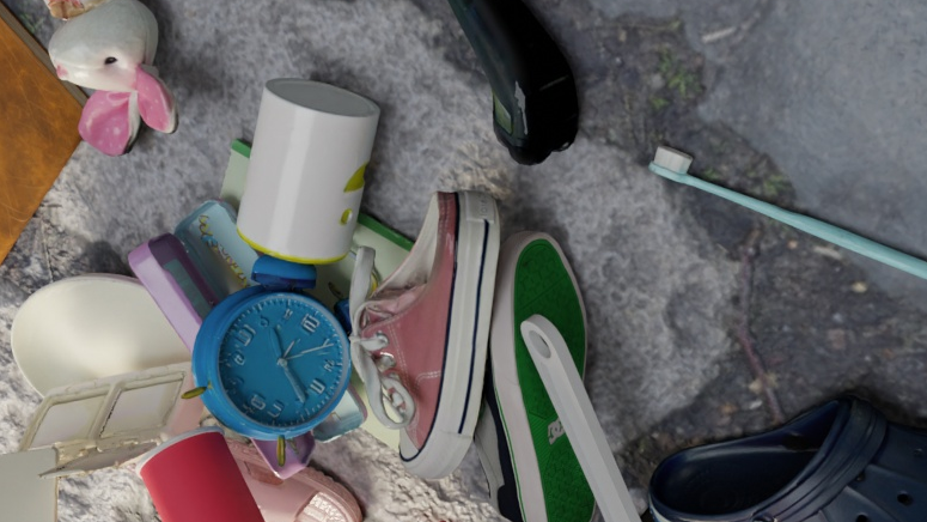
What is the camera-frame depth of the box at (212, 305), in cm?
86.3
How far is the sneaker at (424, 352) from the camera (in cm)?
74.7
